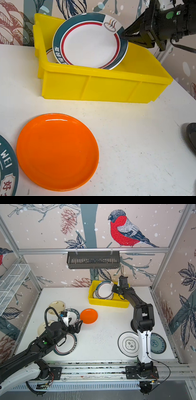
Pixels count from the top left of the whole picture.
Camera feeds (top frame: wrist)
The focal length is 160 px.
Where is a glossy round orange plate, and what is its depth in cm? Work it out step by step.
Location: (57, 151)
Opposite edges: (16, 152), (99, 152)
Span in the image = 99 - 16 = 83 px
Real span ≈ 15.1 cm
Distance = focal length * real span / span in the image = 160 * 15.1 / 83 = 29.1 cm
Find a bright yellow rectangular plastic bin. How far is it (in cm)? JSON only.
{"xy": [99, 86], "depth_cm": 39.9}
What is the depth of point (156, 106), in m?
0.520
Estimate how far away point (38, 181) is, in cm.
24.9
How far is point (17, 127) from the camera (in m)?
0.316
